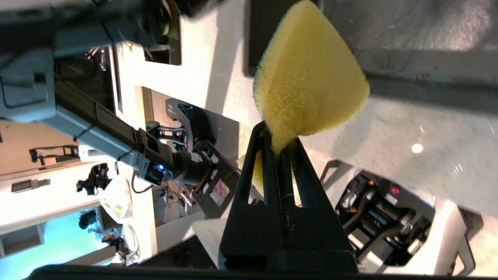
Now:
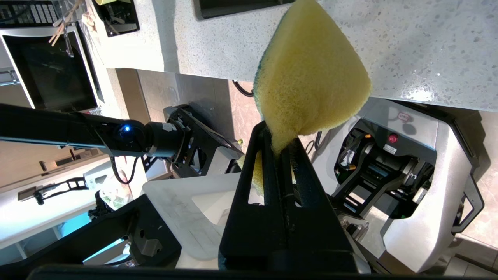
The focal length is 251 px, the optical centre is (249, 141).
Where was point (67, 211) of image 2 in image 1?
[58, 209]
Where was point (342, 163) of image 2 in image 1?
[343, 204]
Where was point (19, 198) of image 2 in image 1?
[13, 190]
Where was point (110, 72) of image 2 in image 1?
[136, 88]
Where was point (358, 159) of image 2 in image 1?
[359, 202]
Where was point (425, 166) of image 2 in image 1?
[421, 219]
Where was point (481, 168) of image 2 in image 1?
[474, 229]
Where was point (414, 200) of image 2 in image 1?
[409, 250]
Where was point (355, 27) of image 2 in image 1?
[390, 126]
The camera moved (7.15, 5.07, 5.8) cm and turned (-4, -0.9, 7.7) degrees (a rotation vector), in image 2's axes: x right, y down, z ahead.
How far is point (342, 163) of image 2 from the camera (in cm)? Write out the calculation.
In image 1: (343, 204)
Lens distortion: small
With the camera's turn undone = (343, 204) rotated by (4, 0.9, -7.7) degrees = (353, 173)
Disparity in x = 353 − 342 = 11 px
Pixels from centre = 353 − 249 = 104 px
Depth = (focal length × move right − pixels from centre × move ahead) / disparity = (251 × 7.15 − 104 × 5.8) / 11 = (1794.65 − 603.2) / 11 = 1191.45 / 11 = 108.3 cm
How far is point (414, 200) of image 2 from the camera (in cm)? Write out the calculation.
In image 1: (409, 250)
Lens distortion: small
With the camera's turn undone = (409, 250) rotated by (4, 0.9, -7.7) degrees = (422, 209)
Disparity in y = 209 − 200 = 9 px, too small to triangulate
Depth ≈ 92.0 cm
